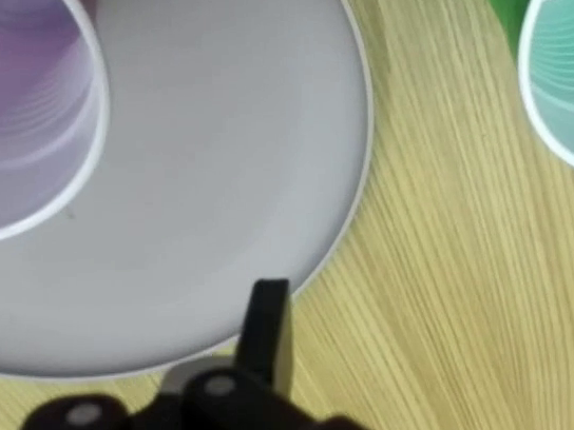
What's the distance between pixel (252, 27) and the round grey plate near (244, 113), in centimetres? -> Estimated: 3.8 centimetres.
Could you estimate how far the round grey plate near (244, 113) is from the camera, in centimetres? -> Roughly 33.1 centimetres from the viewpoint.
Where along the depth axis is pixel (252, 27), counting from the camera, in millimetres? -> 309 millimetres from the camera.
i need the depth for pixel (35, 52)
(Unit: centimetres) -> It's 29.7 centimetres away.
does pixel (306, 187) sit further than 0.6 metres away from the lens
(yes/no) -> no
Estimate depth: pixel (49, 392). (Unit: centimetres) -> 41.8 centimetres.
